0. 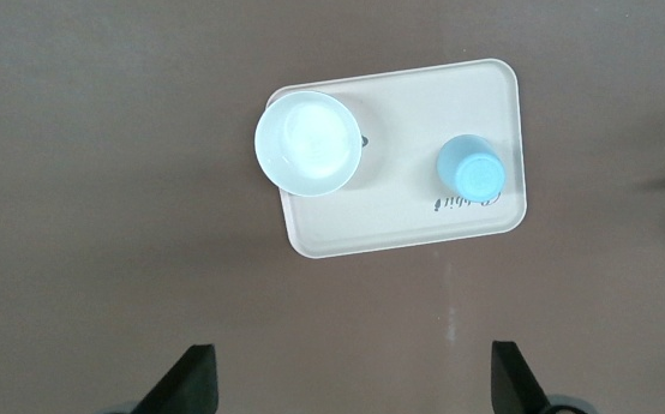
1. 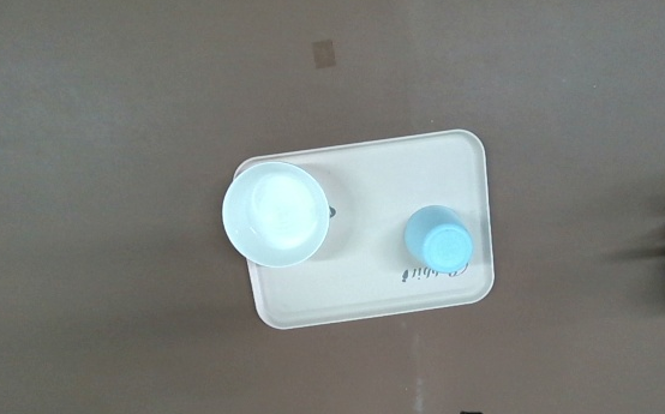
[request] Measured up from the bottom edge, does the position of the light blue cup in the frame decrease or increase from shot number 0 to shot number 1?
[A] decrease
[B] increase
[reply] A
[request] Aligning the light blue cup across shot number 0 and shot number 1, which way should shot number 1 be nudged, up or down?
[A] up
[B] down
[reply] A
